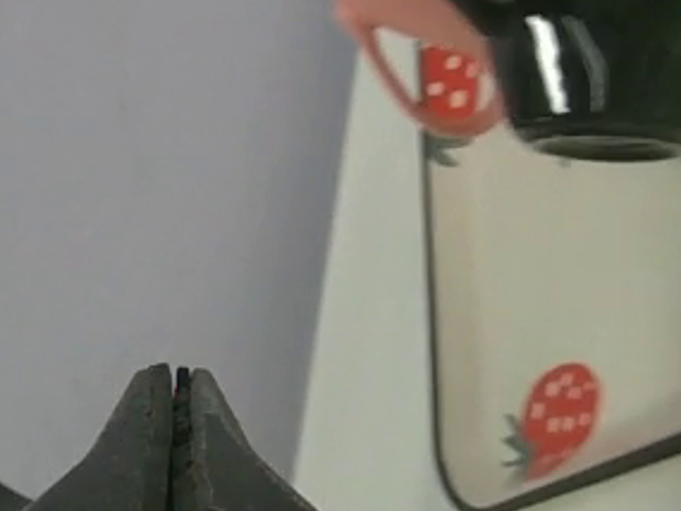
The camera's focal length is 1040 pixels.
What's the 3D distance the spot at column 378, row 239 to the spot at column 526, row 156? Roughly 15.6 cm.
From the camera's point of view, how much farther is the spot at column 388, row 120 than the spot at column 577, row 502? Something like 22.3 cm.
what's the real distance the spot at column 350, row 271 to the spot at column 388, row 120 roughly 9.2 cm
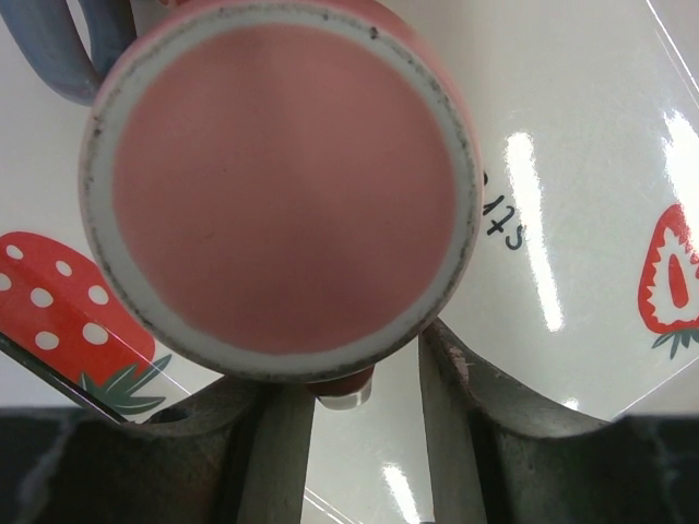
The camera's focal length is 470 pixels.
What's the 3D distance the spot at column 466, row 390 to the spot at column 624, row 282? Roughly 14.1 cm.
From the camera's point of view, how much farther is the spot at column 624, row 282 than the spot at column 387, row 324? Something like 11.4 cm.
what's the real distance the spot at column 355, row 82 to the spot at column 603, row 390 roughly 19.8 cm
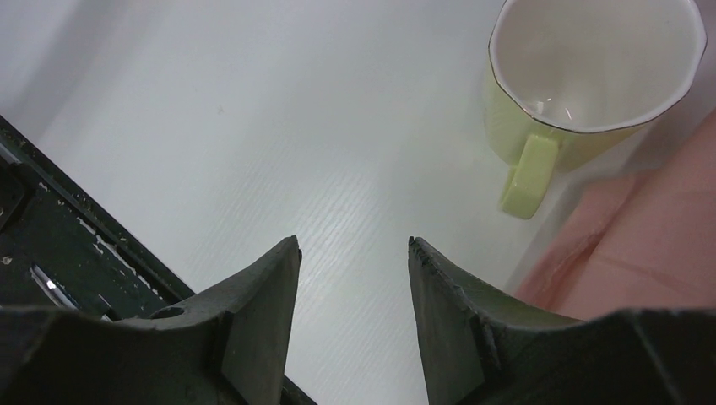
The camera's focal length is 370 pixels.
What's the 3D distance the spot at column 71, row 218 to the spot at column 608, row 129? Roughly 44.0 cm.
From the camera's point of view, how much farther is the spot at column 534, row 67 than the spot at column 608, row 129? Something like 9.5 cm.
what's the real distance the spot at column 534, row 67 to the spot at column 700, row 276 roughly 15.2 cm
